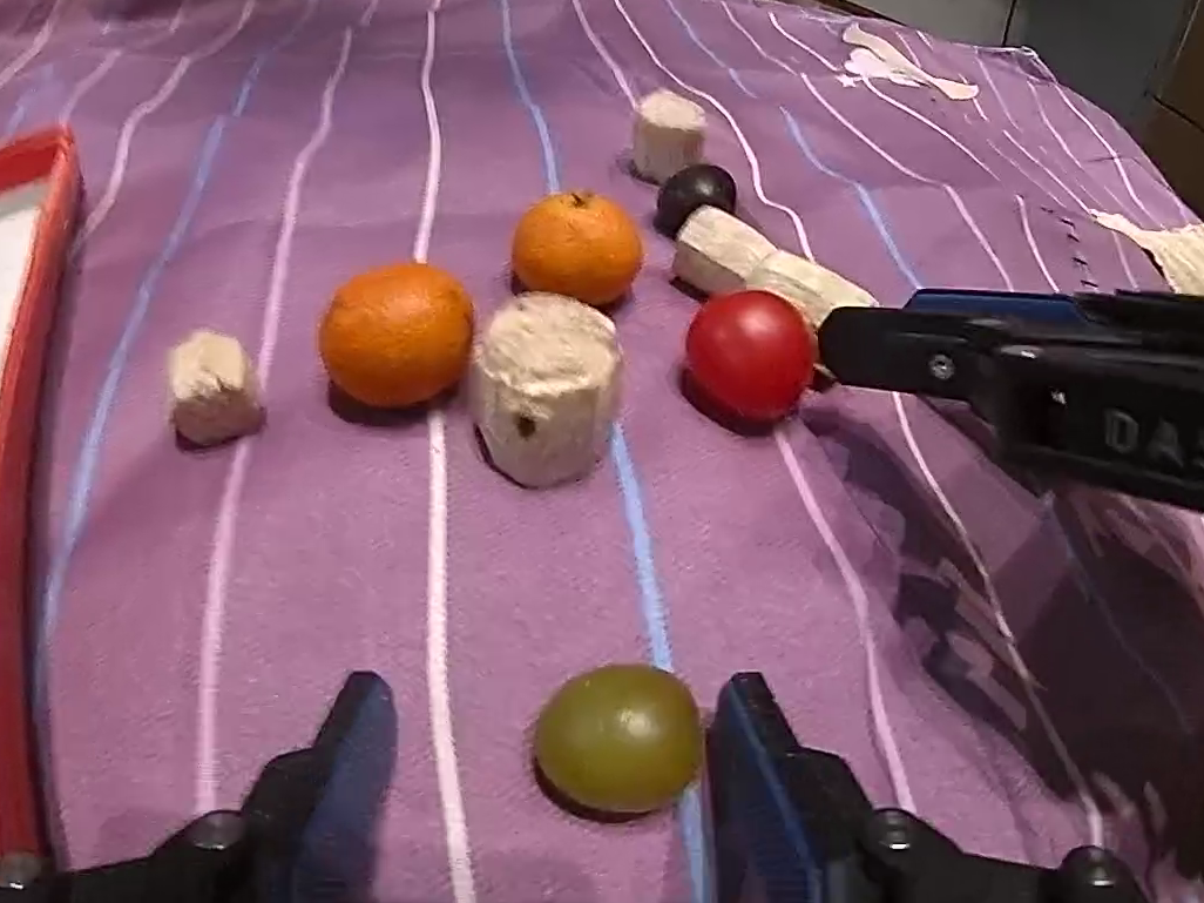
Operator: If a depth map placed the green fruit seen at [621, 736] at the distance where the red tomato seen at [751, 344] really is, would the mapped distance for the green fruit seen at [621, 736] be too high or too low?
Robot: too high
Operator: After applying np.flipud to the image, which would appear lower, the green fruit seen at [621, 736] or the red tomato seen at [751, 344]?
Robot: the red tomato
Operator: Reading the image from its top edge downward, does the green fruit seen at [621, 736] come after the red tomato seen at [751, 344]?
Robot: yes
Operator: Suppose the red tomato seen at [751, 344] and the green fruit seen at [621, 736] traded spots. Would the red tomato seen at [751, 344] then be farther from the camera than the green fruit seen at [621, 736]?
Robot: no
